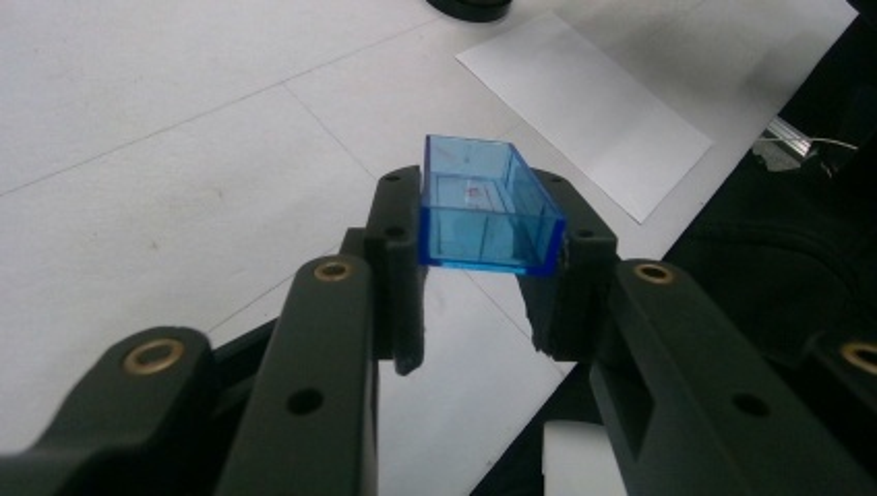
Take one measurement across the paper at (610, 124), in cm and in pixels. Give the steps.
Physical span ≈ 14.5 cm
Edge pixels: (510, 33), (675, 183)
Span in the image = √((675 - 510)² + (183 - 33)²) = 223 px
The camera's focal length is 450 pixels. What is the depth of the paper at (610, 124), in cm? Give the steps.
Distance from the camera = focal length · physical span / span in the image = 450 · 14.5 / 223 = 29.3 cm
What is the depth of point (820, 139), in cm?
75.5
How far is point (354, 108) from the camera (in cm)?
23.6
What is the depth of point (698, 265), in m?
0.251
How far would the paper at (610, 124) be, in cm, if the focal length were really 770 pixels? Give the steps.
Distance from the camera = focal length · physical span / span in the image = 770 · 14.5 / 223 = 50.1 cm
